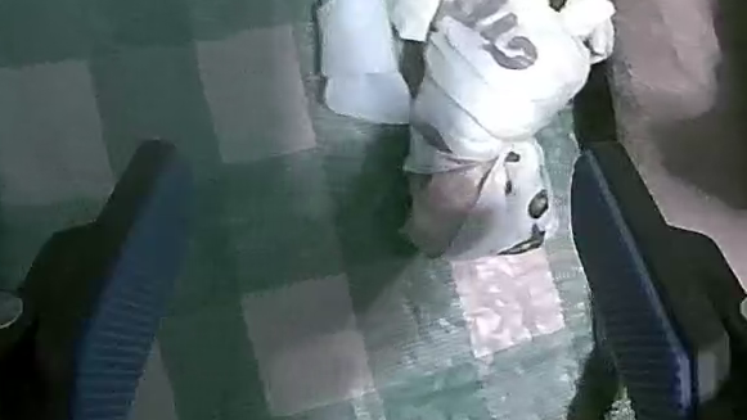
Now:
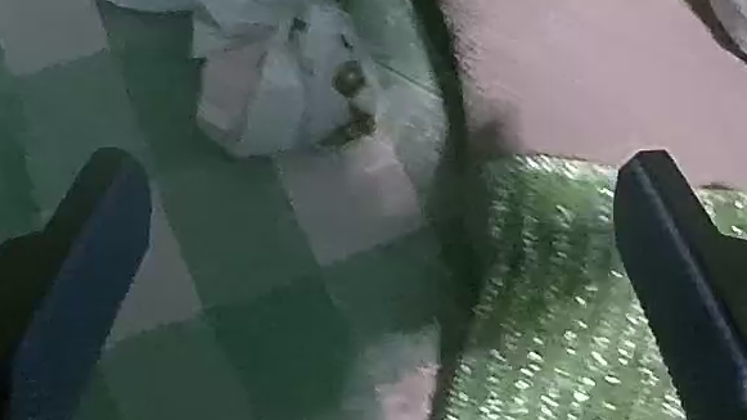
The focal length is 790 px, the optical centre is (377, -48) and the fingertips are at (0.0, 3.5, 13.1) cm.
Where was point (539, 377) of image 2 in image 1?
out of view
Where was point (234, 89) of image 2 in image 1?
[453, 206]
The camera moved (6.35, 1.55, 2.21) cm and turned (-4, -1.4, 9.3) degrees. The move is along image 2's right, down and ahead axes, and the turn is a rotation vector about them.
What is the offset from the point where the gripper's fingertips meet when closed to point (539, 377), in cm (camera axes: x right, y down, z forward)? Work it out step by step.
In image 1: out of view, so can't triangulate
Depth ≈ 15.7 cm
Right of the camera ≈ 3.7 cm
Down from the camera ≈ 9.6 cm
From the fingertips = (right, down, depth) − fingertips = (3.7, 9.6, 15.7) − (0.0, 3.5, 13.1) = (3.7, 6.1, 2.6) cm
Is that point where the fingertips would close? no
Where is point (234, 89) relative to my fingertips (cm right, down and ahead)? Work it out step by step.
In image 1: (453, 206)
Lens distortion: small
With the camera's turn undone = (453, 206) rotated by (4, 1.4, -9.3) degrees = (506, 131)
Disparity in x = 506 − 234 = 272 px
Pixels from centre = 506 − 377 = 129 px
Depth = (focal length × move right − pixels from centre × move ahead) / disparity = (790 × 6.35 − 129 × 2.21) / 272 = (5016.5 − 285.09) / 272 = 4731.41 / 272 = 17.4 cm
Right of the camera = (x − centre x) × depth / focal length = (234 − 377) × 17.4 / 790 = -3.1 cm
Down from the camera = (y − centre y) × depth / focal length = (89 − (-48)) × 17.4 / 790 = 3.0 cm
From the fingertips = (right, down, depth) − fingertips = (-3.1, 3.0, 17.4) − (0.0, 3.5, 13.1) = (-3.1, -0.5, 4.3) cm
Is that point where the fingertips would close? no
